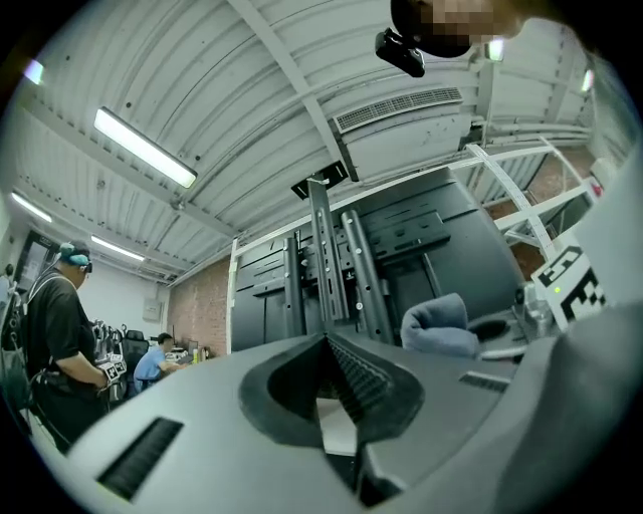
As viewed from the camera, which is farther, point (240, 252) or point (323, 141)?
point (323, 141)

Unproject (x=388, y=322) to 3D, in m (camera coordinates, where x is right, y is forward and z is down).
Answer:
(0.132, 0.274, 0.129)

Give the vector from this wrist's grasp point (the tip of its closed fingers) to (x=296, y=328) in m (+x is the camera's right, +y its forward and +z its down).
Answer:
(-0.071, 0.250, 0.125)

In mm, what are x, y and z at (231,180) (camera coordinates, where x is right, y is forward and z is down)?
(-1108, 1588, -963)

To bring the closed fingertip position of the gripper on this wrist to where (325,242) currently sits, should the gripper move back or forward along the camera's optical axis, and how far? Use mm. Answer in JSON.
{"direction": "forward", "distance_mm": 344}

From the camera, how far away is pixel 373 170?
4.555ft

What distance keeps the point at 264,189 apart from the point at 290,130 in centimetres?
82.9

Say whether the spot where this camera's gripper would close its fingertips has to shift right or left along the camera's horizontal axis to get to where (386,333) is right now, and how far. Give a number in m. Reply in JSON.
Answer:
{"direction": "right", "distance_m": 0.117}

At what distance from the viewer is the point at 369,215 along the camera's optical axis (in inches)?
20.58

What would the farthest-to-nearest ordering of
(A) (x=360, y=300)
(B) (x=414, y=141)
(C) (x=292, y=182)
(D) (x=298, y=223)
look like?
(C) (x=292, y=182), (B) (x=414, y=141), (D) (x=298, y=223), (A) (x=360, y=300)

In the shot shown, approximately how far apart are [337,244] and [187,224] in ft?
9.507

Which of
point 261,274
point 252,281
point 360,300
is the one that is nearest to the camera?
point 360,300

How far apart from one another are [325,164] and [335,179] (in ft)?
3.945

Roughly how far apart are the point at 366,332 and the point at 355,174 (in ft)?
5.156

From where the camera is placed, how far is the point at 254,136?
3.888ft

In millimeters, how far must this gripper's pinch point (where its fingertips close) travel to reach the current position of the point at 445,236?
355

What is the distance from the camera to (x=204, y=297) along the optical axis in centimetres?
247.8

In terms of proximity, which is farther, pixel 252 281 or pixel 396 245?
pixel 252 281

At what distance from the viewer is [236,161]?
4.533 ft

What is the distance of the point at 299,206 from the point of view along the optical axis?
2.049 meters

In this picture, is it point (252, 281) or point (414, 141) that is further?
point (414, 141)

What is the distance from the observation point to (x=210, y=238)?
2.524m

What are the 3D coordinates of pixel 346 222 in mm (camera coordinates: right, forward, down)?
(65, 393, -95)

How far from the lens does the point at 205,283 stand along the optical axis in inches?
102.95

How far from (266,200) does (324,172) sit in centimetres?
166.0

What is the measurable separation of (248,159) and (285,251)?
1576 millimetres

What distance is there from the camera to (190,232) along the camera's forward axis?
2.261m
